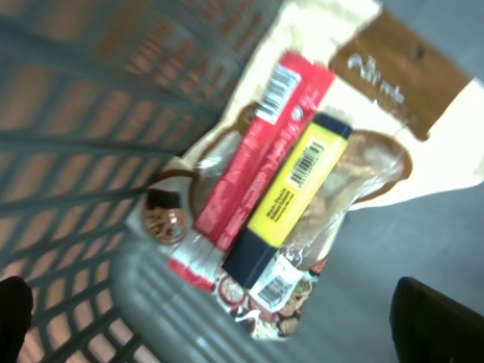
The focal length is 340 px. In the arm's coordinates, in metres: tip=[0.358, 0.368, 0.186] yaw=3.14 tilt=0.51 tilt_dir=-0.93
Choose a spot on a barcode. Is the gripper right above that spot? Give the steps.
Barcode: pixel (284, 80)
Spot straight below the gripper: (265, 222)
Gap right in the image ≈ 0.011 m
Gap up in the image ≈ 0.084 m
Image right, in the arm's axes = (cos(yaw), sin(yaw)) = (cos(3.14), sin(3.14)) = (-1.000, 0.002)
Image up, in the arm's axes = (-sin(yaw), cos(yaw)) = (-0.002, -1.000)
Move = gap right * image right + gap up * image up = 0.011 * (-1.000, 0.002) + 0.084 * (-0.002, -1.000) = (-0.011, -0.084) m
Goal = tip + move = (0.358, 0.368) + (-0.011, -0.084) = (0.347, 0.284) m
Length of the move = sqrt((-0.011)^2 + (-0.084)^2) = 0.085 m
Lined up (within 0.02 m)? 0.085 >= 0.02, so no
